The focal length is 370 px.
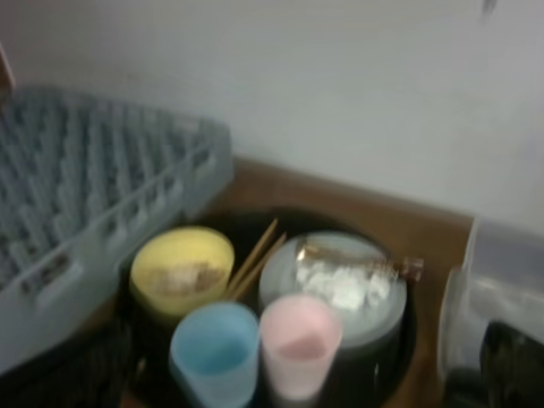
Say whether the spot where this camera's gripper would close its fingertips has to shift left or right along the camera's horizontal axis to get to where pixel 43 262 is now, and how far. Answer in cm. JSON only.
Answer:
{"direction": "left", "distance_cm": 24.0}

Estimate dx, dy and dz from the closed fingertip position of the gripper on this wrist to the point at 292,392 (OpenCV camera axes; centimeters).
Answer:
(1.2, 14.6, 25.7)

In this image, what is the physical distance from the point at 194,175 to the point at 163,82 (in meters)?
0.298

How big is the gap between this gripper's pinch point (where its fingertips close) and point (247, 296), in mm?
396

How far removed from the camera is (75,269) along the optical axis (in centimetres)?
43.1

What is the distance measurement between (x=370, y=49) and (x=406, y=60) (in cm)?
6.0

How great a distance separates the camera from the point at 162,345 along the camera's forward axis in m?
0.423

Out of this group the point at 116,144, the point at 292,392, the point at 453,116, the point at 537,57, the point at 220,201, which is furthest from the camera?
the point at 116,144

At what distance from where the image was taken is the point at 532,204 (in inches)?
22.70

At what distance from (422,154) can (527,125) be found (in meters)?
0.163

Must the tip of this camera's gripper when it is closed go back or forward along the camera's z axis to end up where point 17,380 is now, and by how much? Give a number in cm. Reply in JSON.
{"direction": "back", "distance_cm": 2.8}

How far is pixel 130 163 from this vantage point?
67.3 centimetres

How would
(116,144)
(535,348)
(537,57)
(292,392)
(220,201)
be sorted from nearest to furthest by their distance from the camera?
1. (535,348)
2. (292,392)
3. (537,57)
4. (220,201)
5. (116,144)

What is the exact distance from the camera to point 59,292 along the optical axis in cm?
41.3

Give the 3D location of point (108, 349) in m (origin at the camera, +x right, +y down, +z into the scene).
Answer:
(-0.037, 0.034, 0.088)

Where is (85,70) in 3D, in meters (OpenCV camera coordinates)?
(-0.418, -0.300, 0.863)

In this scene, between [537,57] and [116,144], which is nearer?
[537,57]

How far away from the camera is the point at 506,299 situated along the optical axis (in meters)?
0.470

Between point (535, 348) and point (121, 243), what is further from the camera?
point (121, 243)

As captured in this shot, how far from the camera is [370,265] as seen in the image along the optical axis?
48.2cm

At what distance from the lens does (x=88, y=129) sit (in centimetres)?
76.9

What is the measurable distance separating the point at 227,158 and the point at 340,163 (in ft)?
0.702

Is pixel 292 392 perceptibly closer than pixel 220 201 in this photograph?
Yes

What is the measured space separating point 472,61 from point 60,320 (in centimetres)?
62.8

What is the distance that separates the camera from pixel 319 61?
2.024 ft

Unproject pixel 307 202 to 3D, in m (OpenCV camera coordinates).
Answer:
(0.066, -0.003, 0.661)

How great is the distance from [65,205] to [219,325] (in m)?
0.379
